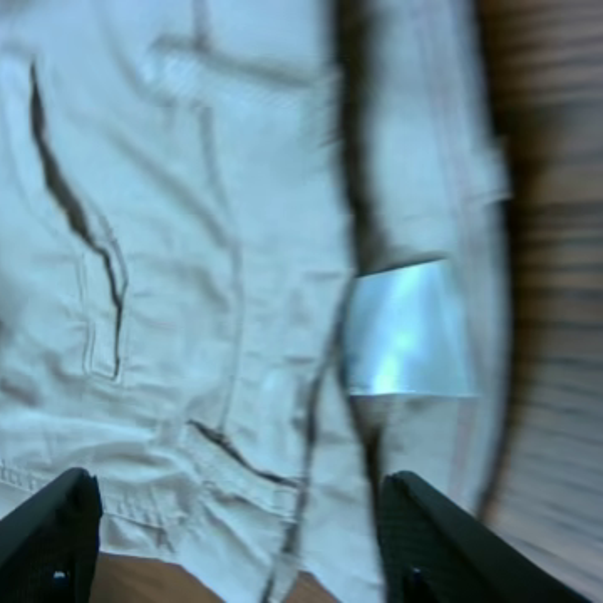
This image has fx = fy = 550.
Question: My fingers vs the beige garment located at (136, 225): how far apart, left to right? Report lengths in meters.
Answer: left by 0.034 m

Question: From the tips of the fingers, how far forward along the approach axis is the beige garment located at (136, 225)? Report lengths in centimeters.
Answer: roughly 10.3 cm

